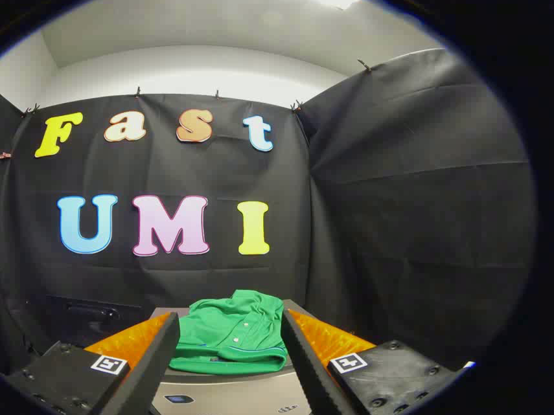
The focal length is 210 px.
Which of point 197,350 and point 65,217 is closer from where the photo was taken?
point 197,350

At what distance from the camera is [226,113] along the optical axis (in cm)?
117.1

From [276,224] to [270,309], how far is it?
730 mm

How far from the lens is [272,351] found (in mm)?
242

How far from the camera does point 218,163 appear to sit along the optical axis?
3.527ft

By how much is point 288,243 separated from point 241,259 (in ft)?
0.887

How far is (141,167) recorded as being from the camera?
88.1cm

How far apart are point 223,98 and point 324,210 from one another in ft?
3.320

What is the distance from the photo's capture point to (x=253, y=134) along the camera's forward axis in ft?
3.951

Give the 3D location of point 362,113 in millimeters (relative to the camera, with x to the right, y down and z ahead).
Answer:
(437, -519, 878)

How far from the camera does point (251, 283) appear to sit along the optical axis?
1.000 meters

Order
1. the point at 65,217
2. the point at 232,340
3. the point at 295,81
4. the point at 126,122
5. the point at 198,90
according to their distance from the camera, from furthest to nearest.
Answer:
the point at 295,81, the point at 198,90, the point at 126,122, the point at 65,217, the point at 232,340

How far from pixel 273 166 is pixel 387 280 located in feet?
2.938

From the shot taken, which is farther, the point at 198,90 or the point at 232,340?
the point at 198,90

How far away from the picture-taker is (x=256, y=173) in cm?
115.6

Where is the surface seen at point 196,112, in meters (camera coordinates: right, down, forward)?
(-0.442, -0.658, 1.078)

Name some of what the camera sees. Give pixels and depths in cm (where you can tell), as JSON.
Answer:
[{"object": "green shirt", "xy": [232, 336], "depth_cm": 28.4}, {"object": "washing machine", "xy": [234, 403]}]

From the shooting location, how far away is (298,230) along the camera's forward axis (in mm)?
1163
